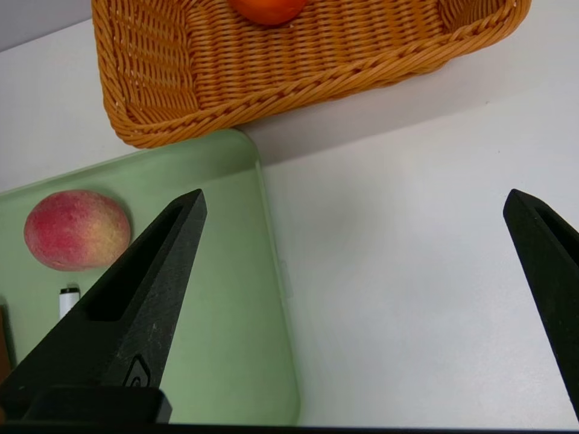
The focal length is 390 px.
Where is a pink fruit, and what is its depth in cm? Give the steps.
Location: (76, 226)
Edge pixels: (77, 190), (77, 270)
Apparent span = 270 - 190 = 80 px
Physical span ≈ 6.5 cm
Distance = focal length * physical span / apparent span = 390 * 6.5 / 80 = 31.7 cm
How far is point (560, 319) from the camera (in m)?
0.088
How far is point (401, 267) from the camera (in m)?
0.314
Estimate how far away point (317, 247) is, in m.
0.330
